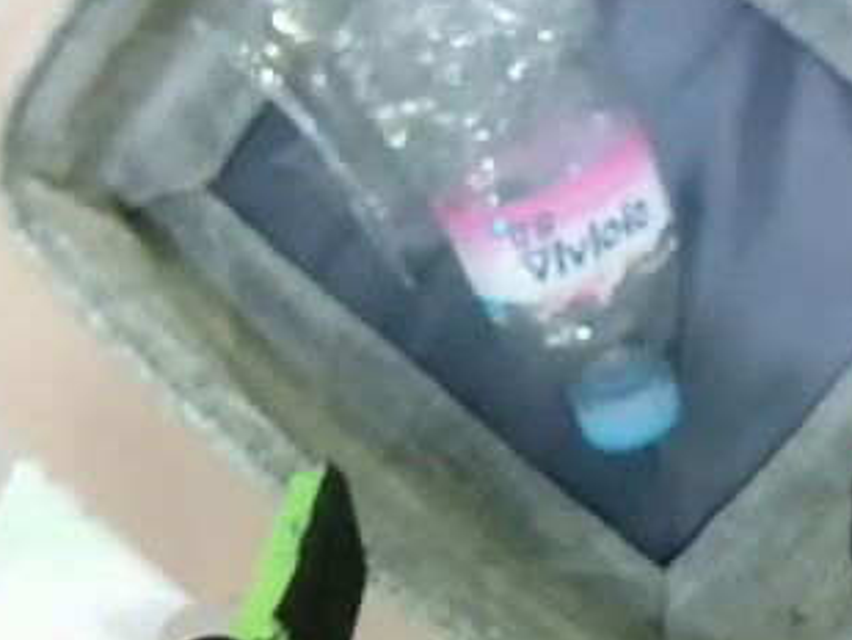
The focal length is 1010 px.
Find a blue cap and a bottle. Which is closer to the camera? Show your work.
Blue cap: at (627, 398), depth ≈ 28.9 cm
Bottle: at (456, 42), depth ≈ 25.4 cm
Comparison: 25.4 < 28.9
Answer: bottle
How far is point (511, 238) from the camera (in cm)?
26.0
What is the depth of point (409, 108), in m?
0.26
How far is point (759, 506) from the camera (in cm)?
31.3
